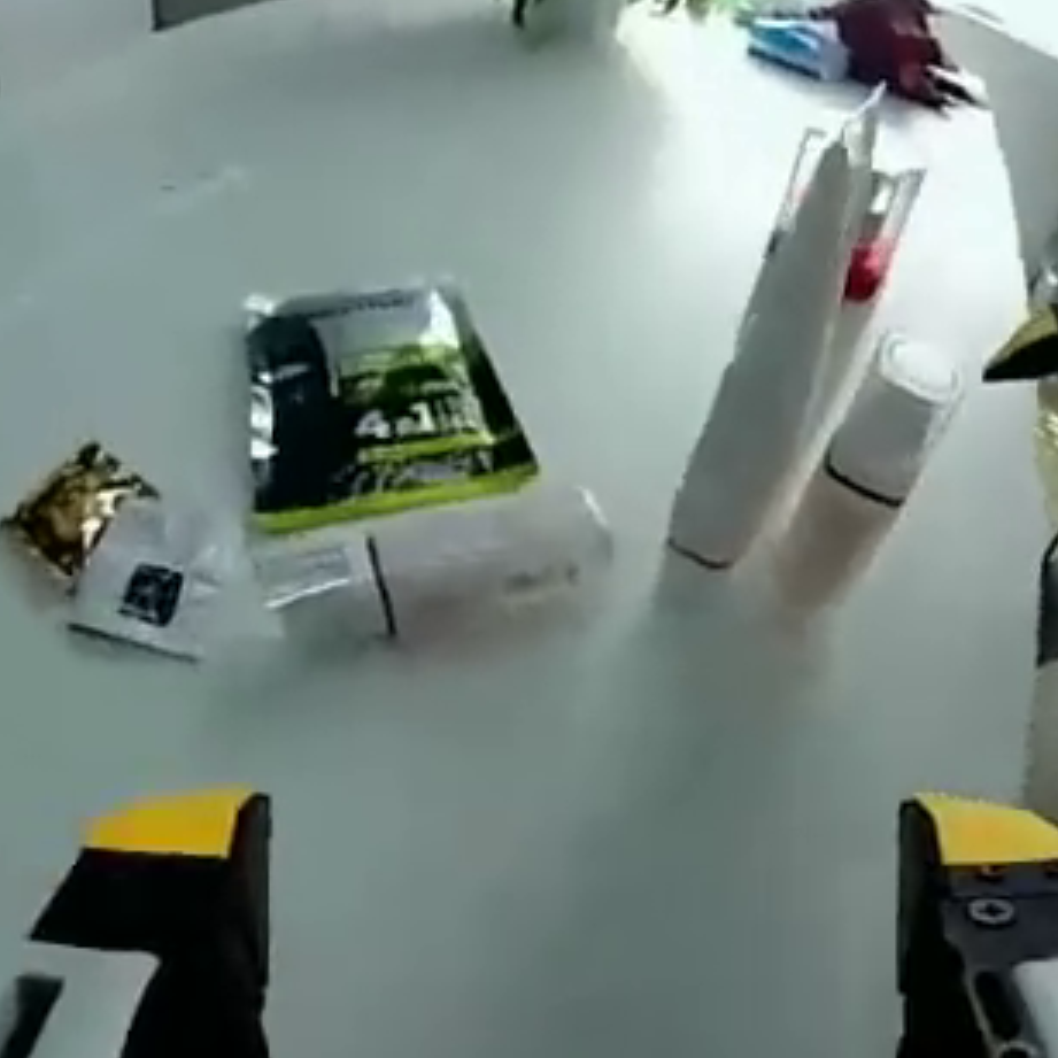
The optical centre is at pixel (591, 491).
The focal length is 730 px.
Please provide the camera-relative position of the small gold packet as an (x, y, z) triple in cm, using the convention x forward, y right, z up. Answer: [25.0, -22.1, -1.8]
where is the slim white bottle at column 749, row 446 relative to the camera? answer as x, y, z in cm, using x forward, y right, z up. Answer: [20.6, 4.8, 0.9]
